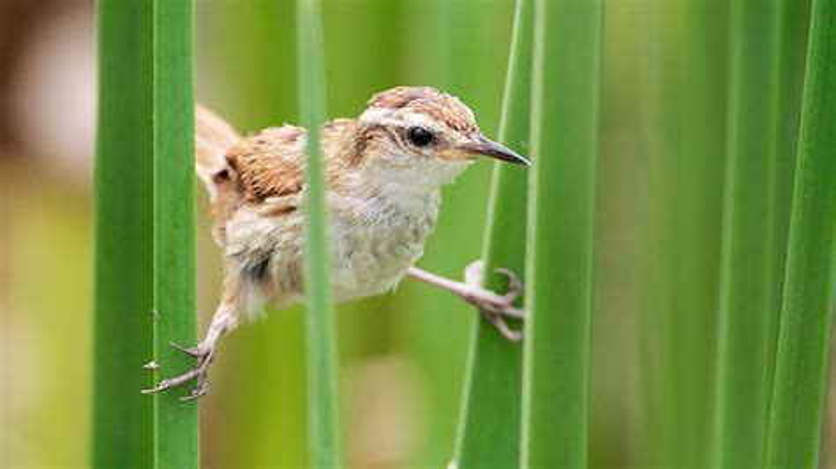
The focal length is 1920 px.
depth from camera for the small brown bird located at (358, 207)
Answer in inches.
about 13.9 in
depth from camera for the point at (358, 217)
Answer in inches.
about 13.9 in
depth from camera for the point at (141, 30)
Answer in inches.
about 12.7 in
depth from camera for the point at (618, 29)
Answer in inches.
about 20.5 in
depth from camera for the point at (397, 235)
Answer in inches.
about 14.1 in
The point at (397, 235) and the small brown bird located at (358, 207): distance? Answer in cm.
about 1.0 cm
